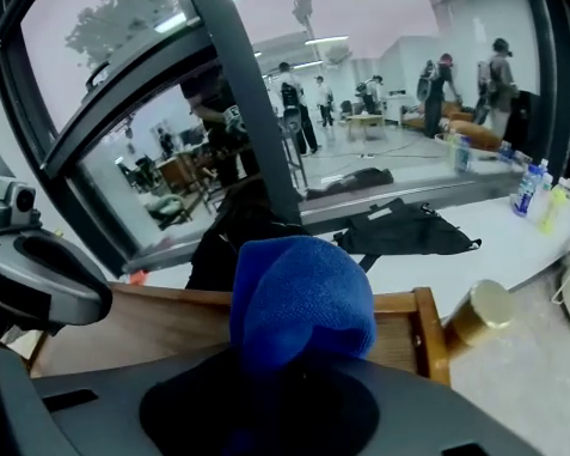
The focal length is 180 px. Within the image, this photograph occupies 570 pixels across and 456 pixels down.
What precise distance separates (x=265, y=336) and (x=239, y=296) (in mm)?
36

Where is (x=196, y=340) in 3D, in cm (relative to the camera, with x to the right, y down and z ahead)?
(-7.0, 8.9, 11.6)

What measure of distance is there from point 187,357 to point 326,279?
2.92 inches

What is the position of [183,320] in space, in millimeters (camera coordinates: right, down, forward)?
(-91, 82, 134)

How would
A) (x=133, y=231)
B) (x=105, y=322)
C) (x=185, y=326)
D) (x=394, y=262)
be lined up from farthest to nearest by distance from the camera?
1. (x=133, y=231)
2. (x=394, y=262)
3. (x=105, y=322)
4. (x=185, y=326)

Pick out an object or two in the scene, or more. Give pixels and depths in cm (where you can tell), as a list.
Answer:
- brass knob (482, 309)
- blue cloth (302, 297): 7.4 cm

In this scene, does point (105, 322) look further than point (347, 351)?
Yes

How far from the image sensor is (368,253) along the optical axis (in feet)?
1.655

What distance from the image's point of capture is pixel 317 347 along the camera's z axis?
72 mm

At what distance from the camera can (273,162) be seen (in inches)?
18.05

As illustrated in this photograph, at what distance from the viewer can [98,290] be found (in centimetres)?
7.4

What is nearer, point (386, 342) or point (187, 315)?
point (386, 342)

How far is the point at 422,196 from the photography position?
0.612 metres

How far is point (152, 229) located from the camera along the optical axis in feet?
3.329

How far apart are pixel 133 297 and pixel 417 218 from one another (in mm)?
672

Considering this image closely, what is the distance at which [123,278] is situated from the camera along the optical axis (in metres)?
0.694

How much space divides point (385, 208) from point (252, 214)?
15.84 inches

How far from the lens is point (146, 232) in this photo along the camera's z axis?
95.3 centimetres
